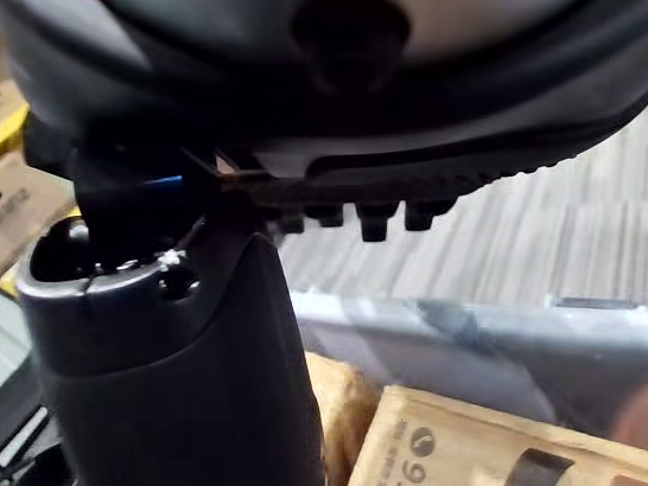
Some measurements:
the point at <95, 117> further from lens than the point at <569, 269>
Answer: no
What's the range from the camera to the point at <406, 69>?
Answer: around 5.3 centimeters
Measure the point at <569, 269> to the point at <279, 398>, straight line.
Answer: around 75.4 centimeters
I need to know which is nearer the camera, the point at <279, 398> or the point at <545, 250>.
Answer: the point at <279, 398>
